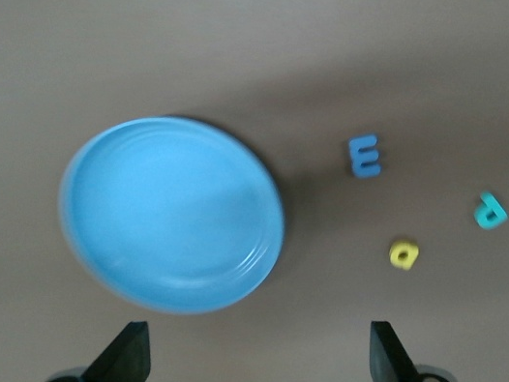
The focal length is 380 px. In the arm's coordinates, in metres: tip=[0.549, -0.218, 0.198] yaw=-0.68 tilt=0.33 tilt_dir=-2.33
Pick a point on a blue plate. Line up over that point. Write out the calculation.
Blue plate: pixel (172, 212)
Where the gripper would land: (278, 168)
Error right in the picture ~ -0.102 m
Error up in the picture ~ -0.040 m
Picture right, in the arm's axes = (cos(yaw), sin(yaw)) = (cos(-0.68), sin(-0.68)) = (0.778, -0.629)
Picture up, in the arm's axes = (-sin(yaw), cos(yaw)) = (0.629, 0.778)
Move = error right * picture right + error up * picture up = -0.102 * (0.778, -0.629) + (-0.040) * (0.629, 0.778) = (-0.105, 0.033) m
Goal = tip + move = (0.549, -0.218) + (-0.105, 0.033) = (0.444, -0.185) m
Length of the move = sqrt((-0.105)**2 + 0.033**2) = 0.110 m
Lined up before the move (within 0.02 m)? 0.110 >= 0.02, so no
